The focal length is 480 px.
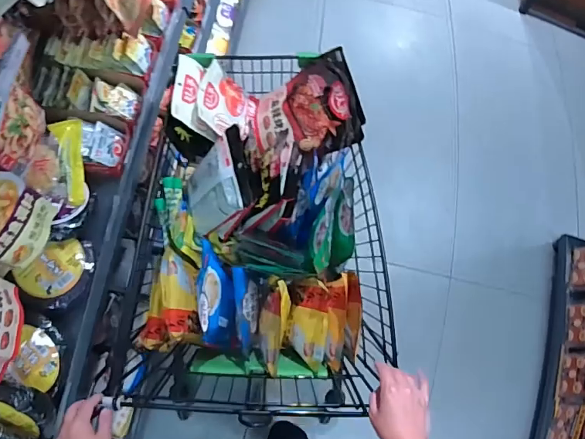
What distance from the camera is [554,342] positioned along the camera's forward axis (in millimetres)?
1582

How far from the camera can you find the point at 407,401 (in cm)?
62.8

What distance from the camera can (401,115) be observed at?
192.3 centimetres

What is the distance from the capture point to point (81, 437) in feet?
1.825

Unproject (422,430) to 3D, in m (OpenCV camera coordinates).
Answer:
(0.197, 0.281, 0.600)

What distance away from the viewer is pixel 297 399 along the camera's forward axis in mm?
1443

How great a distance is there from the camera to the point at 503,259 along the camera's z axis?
176.6 centimetres

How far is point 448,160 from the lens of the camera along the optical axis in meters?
1.895

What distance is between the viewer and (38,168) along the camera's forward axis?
903mm

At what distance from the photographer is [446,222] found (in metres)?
1.803
